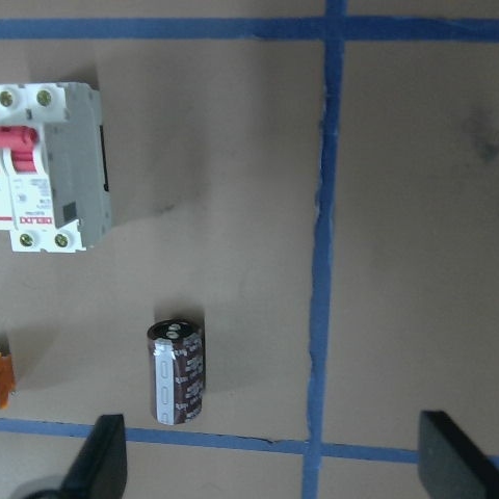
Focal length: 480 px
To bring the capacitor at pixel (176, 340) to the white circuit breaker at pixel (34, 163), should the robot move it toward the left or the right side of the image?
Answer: left
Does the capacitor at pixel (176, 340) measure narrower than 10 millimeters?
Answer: no
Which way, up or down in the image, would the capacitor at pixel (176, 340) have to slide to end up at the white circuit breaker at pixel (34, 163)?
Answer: up
